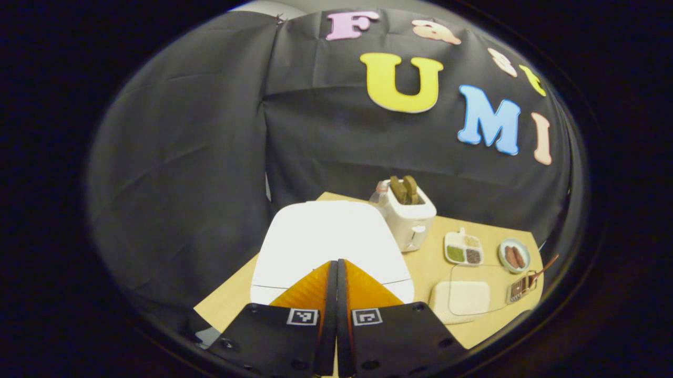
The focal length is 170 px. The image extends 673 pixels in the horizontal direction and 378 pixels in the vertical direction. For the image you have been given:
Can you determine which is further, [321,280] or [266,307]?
[321,280]

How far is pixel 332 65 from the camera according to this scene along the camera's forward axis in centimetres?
55.5

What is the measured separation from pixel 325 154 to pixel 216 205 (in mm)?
579

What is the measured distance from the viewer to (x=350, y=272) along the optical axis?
120 mm

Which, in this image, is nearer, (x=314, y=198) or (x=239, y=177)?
(x=239, y=177)

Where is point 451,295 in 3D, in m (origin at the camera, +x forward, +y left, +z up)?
(0.265, -0.288, -0.294)

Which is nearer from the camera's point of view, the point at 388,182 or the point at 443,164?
the point at 388,182

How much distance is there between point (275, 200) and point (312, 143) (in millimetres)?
454

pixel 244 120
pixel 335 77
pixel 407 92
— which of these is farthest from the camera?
pixel 244 120

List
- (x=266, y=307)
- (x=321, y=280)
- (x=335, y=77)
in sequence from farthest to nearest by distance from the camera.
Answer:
(x=335, y=77)
(x=321, y=280)
(x=266, y=307)

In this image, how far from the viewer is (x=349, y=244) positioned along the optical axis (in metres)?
0.196

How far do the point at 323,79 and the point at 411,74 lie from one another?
39.2 cm

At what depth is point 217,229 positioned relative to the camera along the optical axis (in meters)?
0.631

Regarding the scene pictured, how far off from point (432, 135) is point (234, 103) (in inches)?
35.35

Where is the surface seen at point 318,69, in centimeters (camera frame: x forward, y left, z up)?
(57.9, 8.7, 65.3)

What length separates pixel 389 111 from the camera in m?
0.593

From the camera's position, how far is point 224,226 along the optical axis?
666 mm

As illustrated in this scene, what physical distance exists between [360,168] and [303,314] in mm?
722

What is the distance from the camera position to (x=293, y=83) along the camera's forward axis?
63.6 centimetres

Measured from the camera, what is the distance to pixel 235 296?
30.0 cm

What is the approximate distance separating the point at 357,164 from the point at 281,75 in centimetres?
67.2

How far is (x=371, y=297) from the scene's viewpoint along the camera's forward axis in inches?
3.26

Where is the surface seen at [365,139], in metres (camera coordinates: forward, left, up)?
(0.686, -0.121, 0.258)
